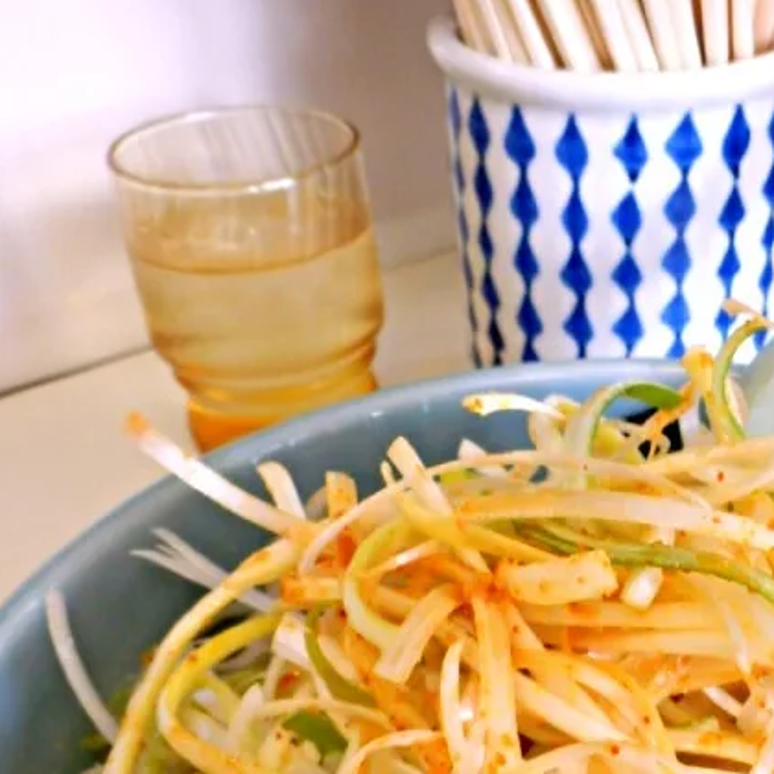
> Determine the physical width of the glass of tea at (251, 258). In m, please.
0.065
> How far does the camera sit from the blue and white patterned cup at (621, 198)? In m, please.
0.443
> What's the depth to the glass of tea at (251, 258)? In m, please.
0.473
